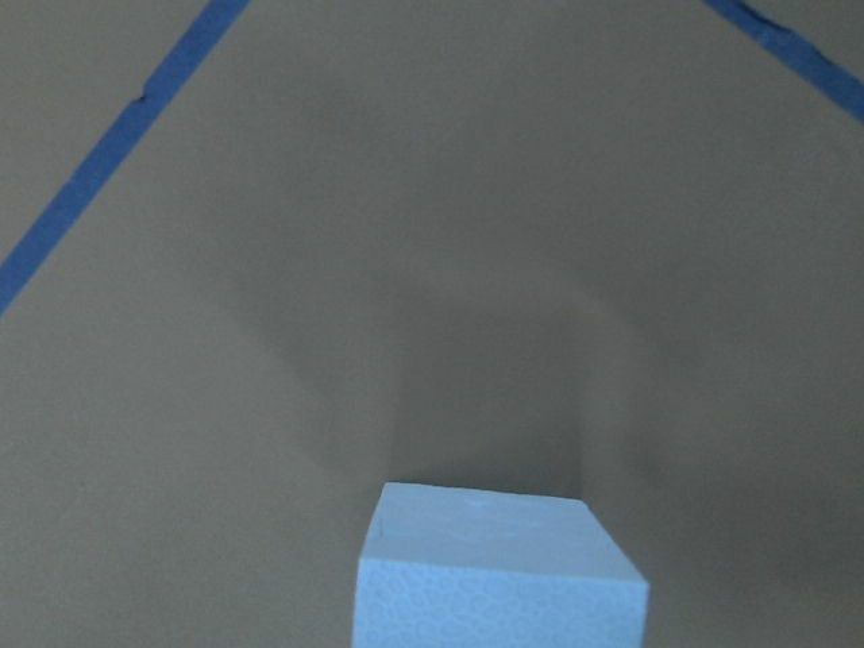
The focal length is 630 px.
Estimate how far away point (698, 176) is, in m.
0.194
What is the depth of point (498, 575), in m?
0.127
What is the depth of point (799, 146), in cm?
19.3
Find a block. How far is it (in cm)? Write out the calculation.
Pixel: (494, 575)
Edge pixels: (358, 565), (633, 565)
Size in the image = 633 − 358 = 275 px
Actual size ≈ 5.9 cm
Depth = focal length × actual size ÷ size in the image = 630 × 5.9 ÷ 275 = 13.5 cm
